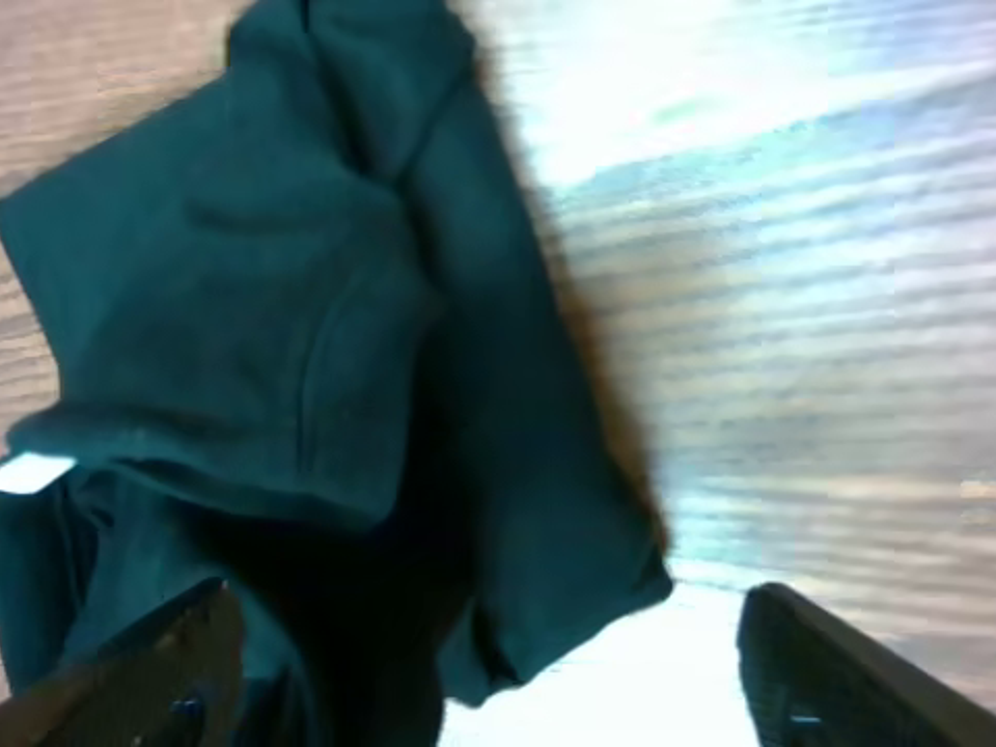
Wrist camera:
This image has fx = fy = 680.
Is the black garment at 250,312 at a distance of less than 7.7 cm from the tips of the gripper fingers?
No.
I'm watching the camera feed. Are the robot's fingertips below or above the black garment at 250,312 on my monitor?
Below.
